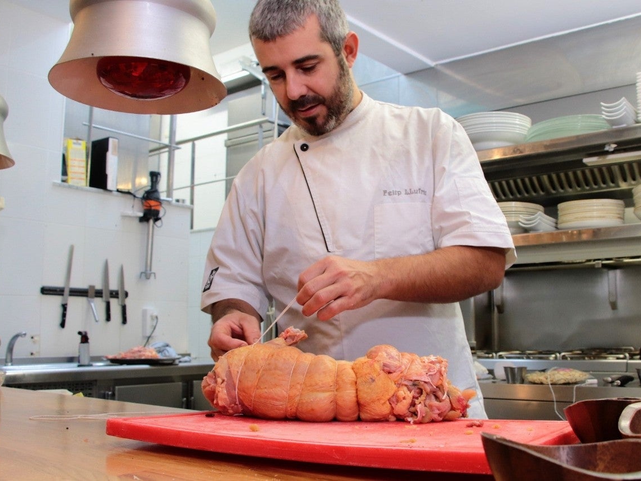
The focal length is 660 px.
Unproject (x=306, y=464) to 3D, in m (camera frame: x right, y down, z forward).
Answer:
(-0.02, 0.31, 0.91)

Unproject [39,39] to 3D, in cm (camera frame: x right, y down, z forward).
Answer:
(-215, -154, 507)

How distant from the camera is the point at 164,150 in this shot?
23.5 ft

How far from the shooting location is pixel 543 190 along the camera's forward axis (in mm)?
3918

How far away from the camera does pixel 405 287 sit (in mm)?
1466

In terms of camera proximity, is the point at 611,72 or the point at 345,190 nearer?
the point at 345,190

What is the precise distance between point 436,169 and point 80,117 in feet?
14.1

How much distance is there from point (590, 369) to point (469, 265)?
2.12m

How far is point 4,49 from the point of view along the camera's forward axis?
15.9ft

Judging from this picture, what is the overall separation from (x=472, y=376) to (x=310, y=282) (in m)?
0.65

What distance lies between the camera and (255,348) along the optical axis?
124 cm

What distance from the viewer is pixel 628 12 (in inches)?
154

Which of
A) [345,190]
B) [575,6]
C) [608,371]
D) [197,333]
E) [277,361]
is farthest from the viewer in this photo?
[197,333]

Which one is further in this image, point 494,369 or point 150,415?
point 494,369

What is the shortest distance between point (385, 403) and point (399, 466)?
1.04ft

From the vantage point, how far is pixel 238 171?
22.3 feet

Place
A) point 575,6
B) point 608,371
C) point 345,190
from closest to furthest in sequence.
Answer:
1. point 345,190
2. point 608,371
3. point 575,6

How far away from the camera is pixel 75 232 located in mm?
4935

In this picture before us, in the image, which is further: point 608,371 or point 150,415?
point 608,371

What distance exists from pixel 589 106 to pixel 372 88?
64.4 inches

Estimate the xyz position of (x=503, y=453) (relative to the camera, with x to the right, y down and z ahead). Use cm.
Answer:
(14, 16, 49)

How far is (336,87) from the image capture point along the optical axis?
1706 millimetres

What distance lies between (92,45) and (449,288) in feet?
3.00
